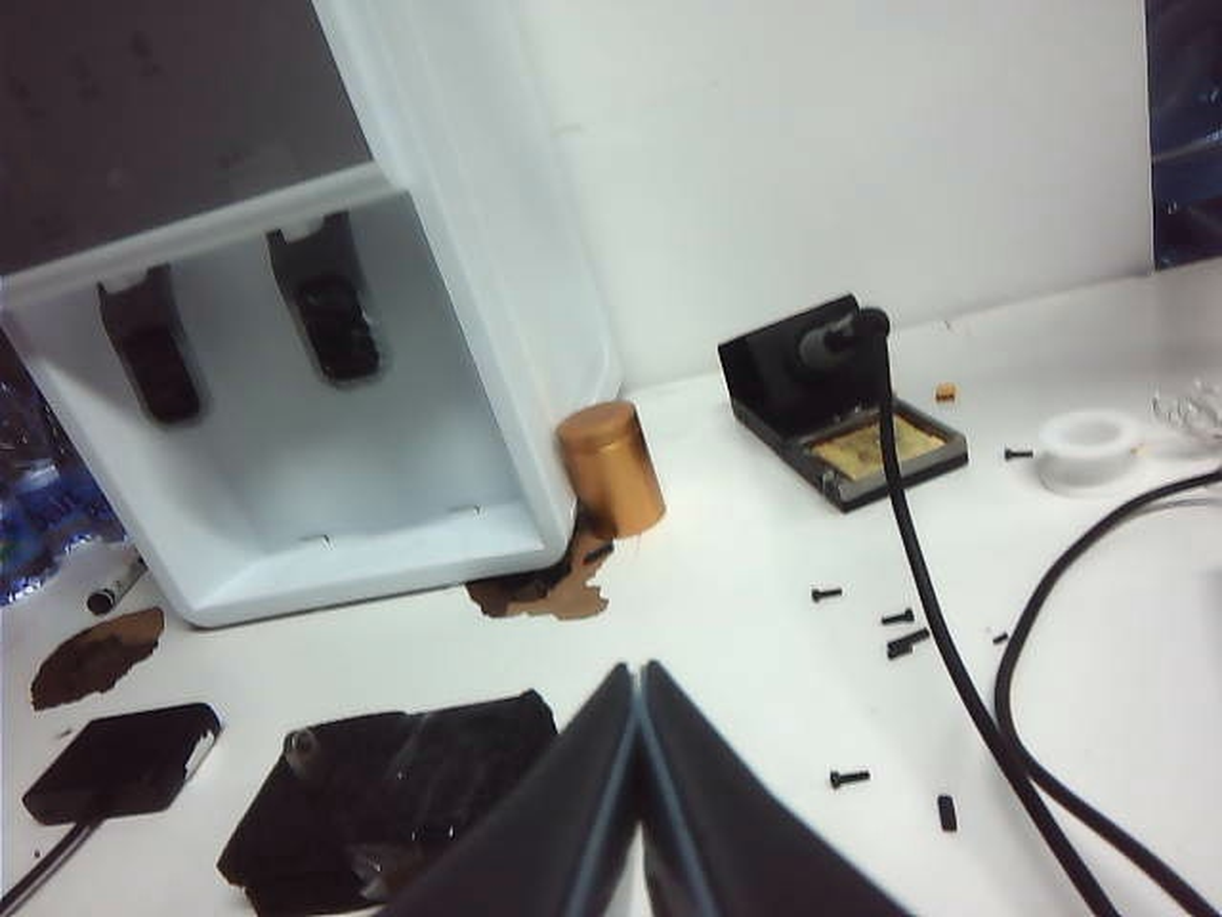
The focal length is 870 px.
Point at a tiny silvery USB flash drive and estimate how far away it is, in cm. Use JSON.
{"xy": [298, 744], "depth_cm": 34.5}
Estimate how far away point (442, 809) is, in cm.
29.5
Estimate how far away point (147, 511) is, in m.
0.489
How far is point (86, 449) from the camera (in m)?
0.467
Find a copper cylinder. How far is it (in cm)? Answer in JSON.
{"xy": [613, 469], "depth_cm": 46.1}
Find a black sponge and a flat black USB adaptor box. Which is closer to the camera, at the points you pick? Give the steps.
Black sponge: at (392, 784), depth ≈ 31.2 cm
Flat black USB adaptor box: at (117, 759), depth ≈ 39.4 cm
Depths: 31.2 < 39.4
Closer: black sponge
